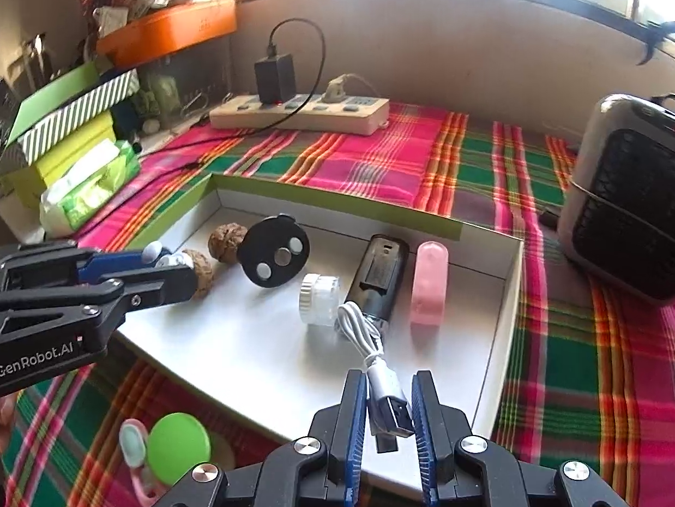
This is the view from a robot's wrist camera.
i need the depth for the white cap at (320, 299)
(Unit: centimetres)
It's 16.6cm away.
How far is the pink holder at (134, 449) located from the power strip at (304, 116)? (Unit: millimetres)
Around 375mm.
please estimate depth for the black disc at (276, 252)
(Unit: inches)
About 7.7in from the camera.
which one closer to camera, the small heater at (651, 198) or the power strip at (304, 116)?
It's the small heater.
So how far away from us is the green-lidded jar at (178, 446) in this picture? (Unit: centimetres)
The depth is 10.8cm.
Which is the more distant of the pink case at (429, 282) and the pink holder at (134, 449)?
Farther: the pink case
